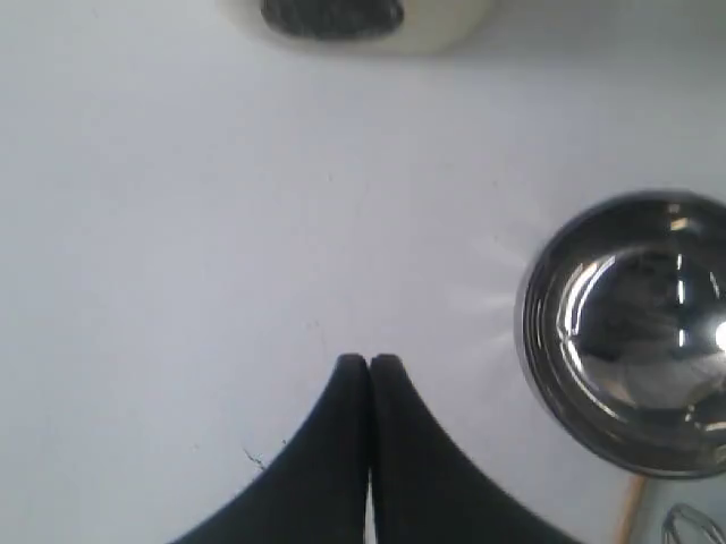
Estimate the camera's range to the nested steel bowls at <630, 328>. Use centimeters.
29.6 centimetres
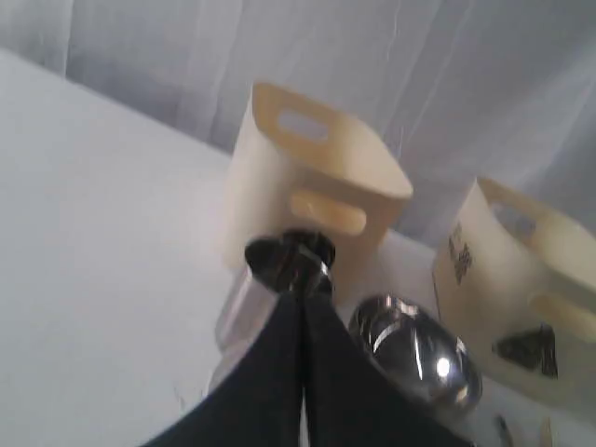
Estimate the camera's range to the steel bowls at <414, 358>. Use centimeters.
43.6 centimetres
